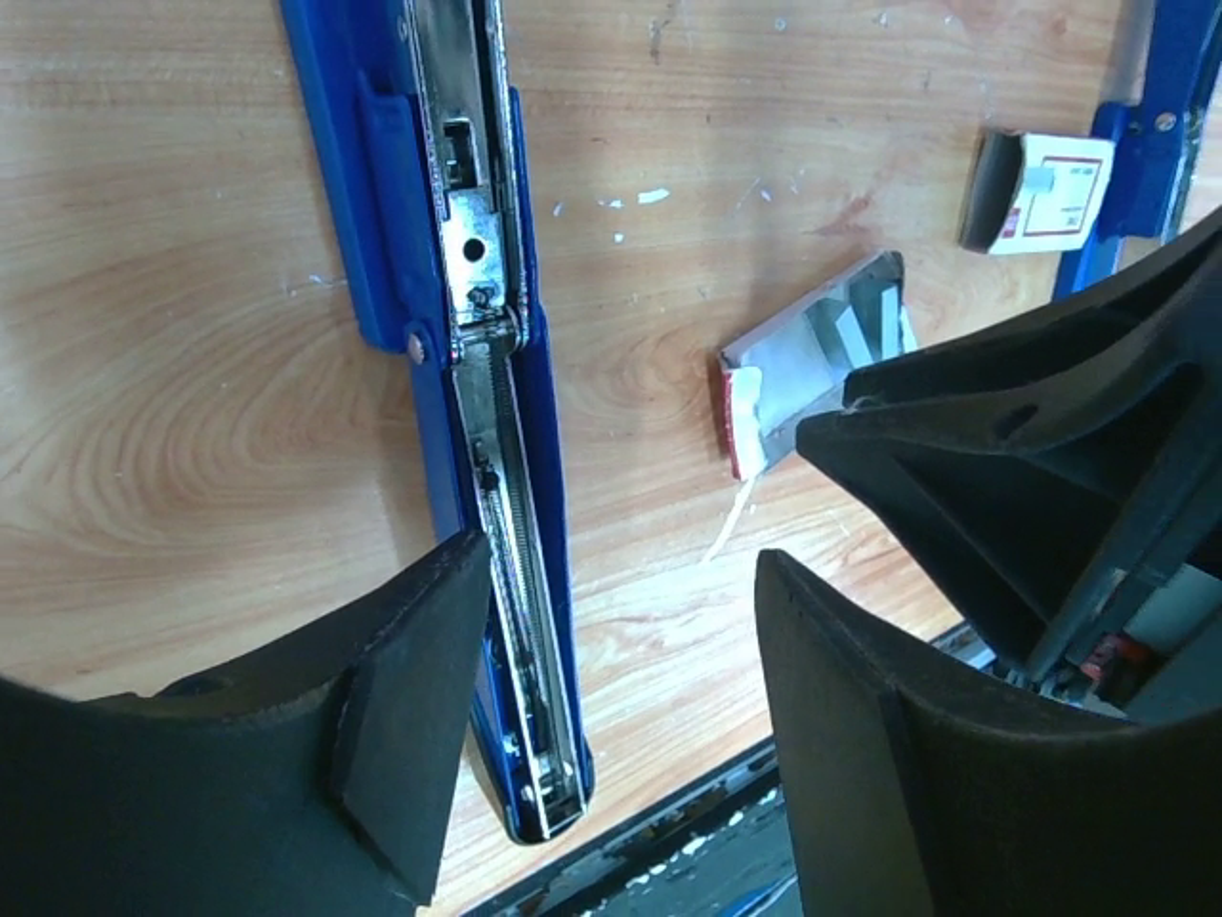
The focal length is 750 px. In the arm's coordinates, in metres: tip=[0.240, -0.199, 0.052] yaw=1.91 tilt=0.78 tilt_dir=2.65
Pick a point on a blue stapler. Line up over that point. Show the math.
Blue stapler: pixel (413, 109)
Where the gripper would land: (561, 517)
Error right in the picture: about -0.030 m
Error up in the picture: about 0.081 m
Picture right, in the arm's axes = (cos(yaw), sin(yaw)) = (cos(1.91), sin(1.91)) = (-0.333, 0.943)
Picture up, in the arm's axes = (-sin(yaw), cos(yaw)) = (-0.943, -0.333)
Move = error right * picture right + error up * picture up = -0.030 * (-0.333, 0.943) + 0.081 * (-0.943, -0.333) = (-0.066, -0.055) m
Goal = tip + move = (0.240, -0.199) + (-0.066, -0.055) = (0.174, -0.254) m
Distance to move = sqrt((-0.066)^2 + (-0.055)^2) = 0.086 m
Already lined up (within 0.02 m)? 0.086 >= 0.02, so no
